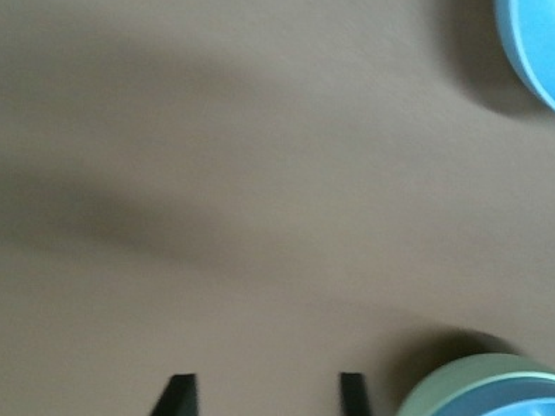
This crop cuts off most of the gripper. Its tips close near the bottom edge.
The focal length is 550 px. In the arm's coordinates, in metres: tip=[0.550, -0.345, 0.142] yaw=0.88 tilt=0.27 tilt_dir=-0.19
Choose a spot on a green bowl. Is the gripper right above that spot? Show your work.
Green bowl: at (472, 372)
Spot straight below the gripper: (249, 225)
Offset right in the picture ≈ 0.119 m
Offset up in the picture ≈ -0.082 m
Picture right, in the arm's axes = (cos(yaw), sin(yaw)) = (cos(0.88), sin(0.88)) = (0.637, 0.771)
Picture up, in the arm's axes = (-sin(yaw), cos(yaw)) = (-0.771, 0.637)
Move = offset right · picture right + offset up · picture up = 0.119 · (0.637, 0.771) + (-0.082) · (-0.771, 0.637) = (0.139, 0.040) m
Target = tip + move = (0.550, -0.345) + (0.139, 0.040) = (0.689, -0.305) m
Length of the move = √(0.139² + 0.040²) = 0.145 m
Lined up (within 0.02 m)? 0.145 ≥ 0.02, so no
